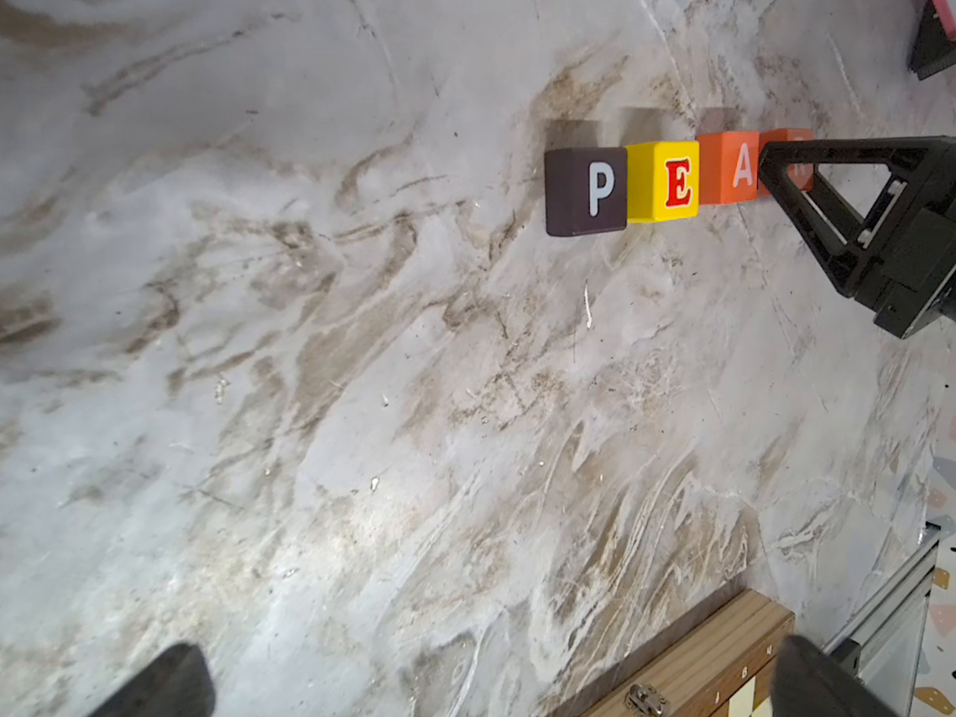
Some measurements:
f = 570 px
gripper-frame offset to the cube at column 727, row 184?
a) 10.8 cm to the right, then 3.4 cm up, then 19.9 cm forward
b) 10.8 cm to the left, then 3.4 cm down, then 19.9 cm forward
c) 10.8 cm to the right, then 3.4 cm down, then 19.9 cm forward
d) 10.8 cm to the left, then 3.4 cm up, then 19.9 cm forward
a)
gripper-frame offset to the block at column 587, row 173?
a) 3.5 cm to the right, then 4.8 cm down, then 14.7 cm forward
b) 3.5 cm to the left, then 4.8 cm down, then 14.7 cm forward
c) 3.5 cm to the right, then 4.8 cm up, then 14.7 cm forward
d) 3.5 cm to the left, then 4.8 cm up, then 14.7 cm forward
c)
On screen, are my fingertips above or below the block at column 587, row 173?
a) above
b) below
b)
